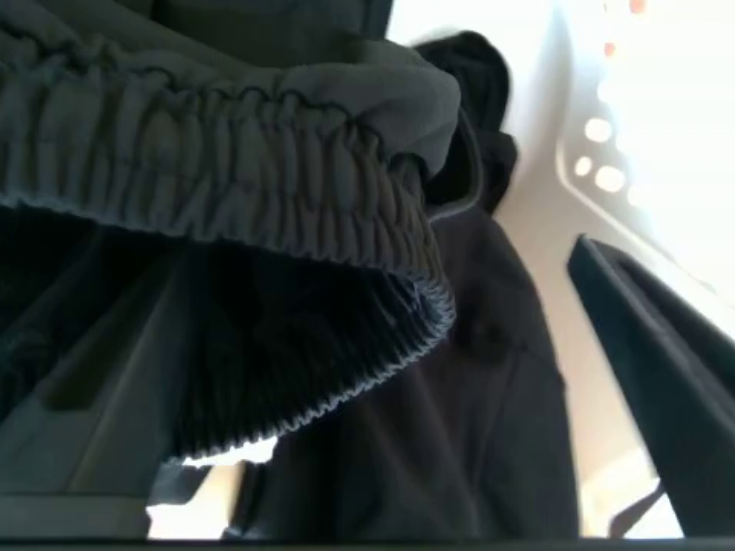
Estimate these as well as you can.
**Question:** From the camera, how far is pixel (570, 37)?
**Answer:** 16.7 inches

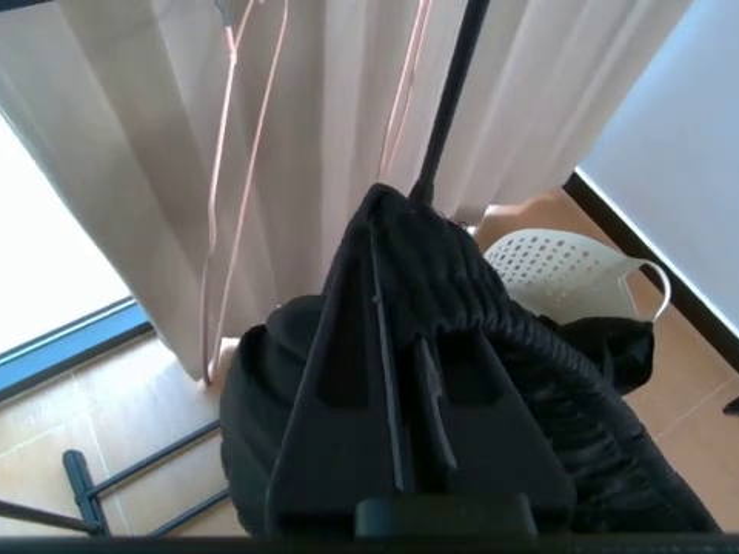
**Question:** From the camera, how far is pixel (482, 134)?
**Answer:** 44.9 inches

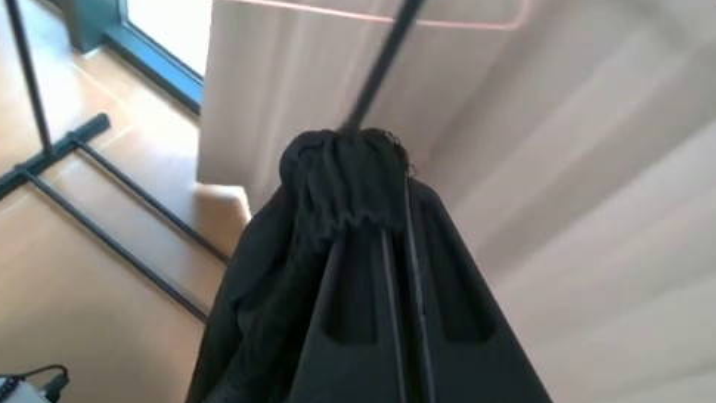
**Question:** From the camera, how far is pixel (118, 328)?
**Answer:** 46.9 inches

